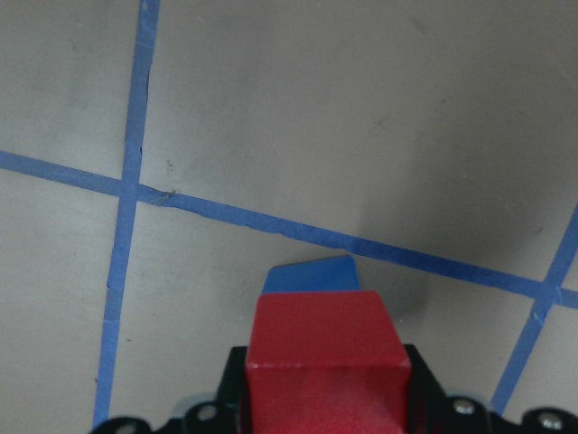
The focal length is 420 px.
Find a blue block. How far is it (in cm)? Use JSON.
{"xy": [334, 273], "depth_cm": 21.4}
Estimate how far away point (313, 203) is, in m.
0.23
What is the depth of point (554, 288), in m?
0.23
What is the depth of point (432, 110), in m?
0.21
